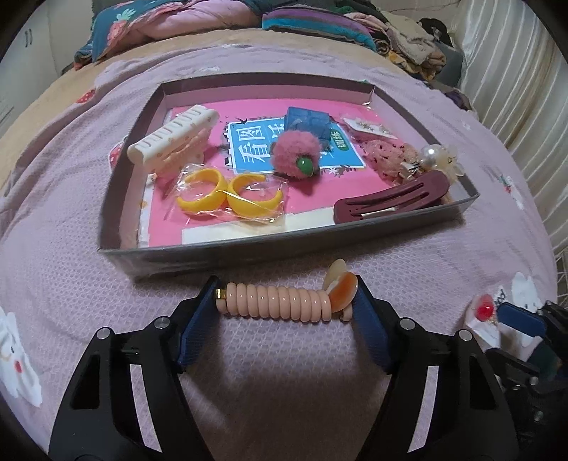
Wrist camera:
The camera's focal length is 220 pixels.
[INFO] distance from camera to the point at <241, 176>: 0.147 m
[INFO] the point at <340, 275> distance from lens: 0.116 m
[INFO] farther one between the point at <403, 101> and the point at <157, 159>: the point at <403, 101>
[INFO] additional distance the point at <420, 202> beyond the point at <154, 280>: 0.036 m
